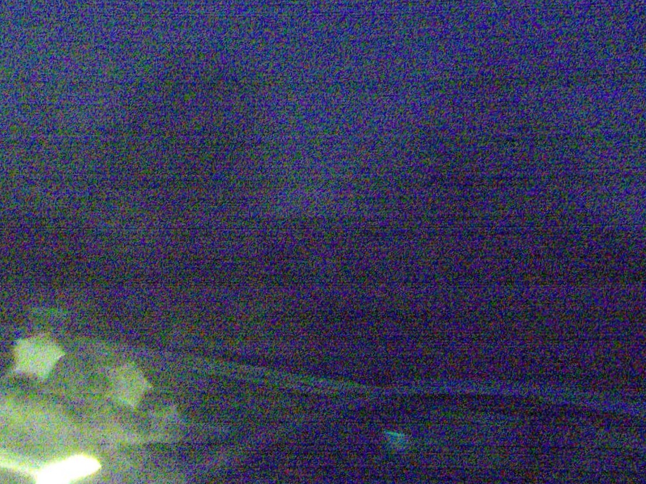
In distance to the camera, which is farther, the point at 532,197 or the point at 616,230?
the point at 616,230

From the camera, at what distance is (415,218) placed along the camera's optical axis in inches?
715

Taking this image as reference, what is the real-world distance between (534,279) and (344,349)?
6228 millimetres

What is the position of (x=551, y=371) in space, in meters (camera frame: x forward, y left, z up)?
(17.87, -5.49, -3.10)

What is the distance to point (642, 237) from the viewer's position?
20.5 metres

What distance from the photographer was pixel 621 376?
57.1ft

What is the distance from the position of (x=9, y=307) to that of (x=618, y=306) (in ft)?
61.1

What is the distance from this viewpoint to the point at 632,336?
17709 millimetres

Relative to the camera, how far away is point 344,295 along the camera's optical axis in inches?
827

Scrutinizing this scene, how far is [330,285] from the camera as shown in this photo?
75.1 ft

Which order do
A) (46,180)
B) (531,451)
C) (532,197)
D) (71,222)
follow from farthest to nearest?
(46,180), (71,222), (532,197), (531,451)

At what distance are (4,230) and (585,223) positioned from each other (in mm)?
18376

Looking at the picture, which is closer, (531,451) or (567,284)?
(531,451)

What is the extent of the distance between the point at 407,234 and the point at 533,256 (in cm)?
317

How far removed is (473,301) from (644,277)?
13.7ft

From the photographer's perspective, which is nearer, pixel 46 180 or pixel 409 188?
pixel 409 188

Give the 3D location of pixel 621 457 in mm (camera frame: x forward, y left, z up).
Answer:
(2142, -862, -614)

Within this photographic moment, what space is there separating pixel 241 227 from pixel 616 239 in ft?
37.3

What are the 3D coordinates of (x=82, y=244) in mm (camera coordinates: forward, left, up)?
(22633, 8116, -47)

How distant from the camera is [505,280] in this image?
62.5ft

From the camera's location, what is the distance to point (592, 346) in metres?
17.2

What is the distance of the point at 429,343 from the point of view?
1929cm

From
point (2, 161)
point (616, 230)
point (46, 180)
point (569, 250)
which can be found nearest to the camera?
point (616, 230)
